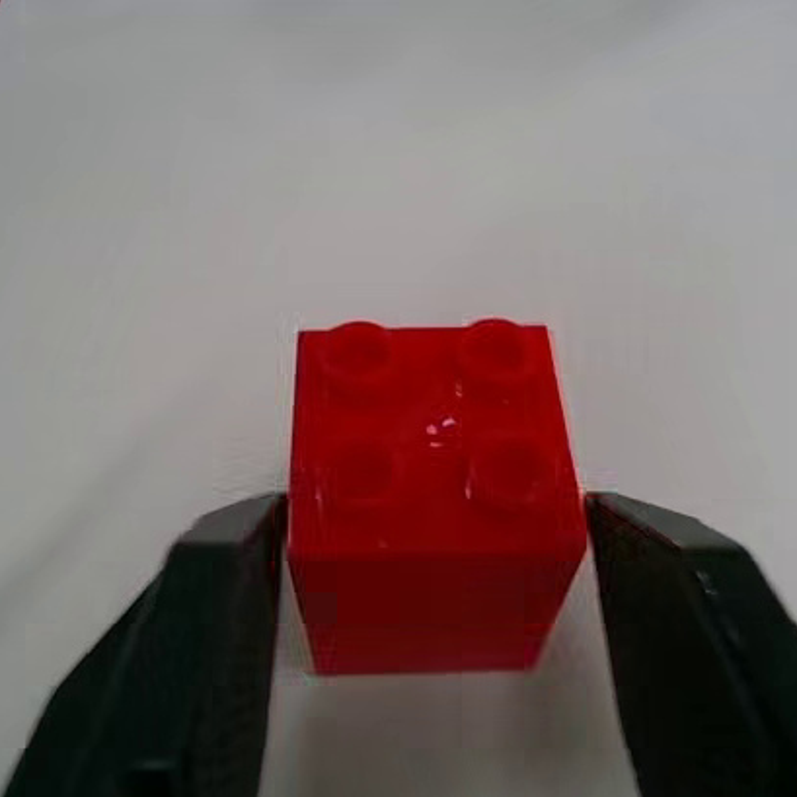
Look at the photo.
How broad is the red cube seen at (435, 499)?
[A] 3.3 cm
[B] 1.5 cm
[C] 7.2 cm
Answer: [A] 3.3 cm
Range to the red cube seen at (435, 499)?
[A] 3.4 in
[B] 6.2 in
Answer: [A] 3.4 in
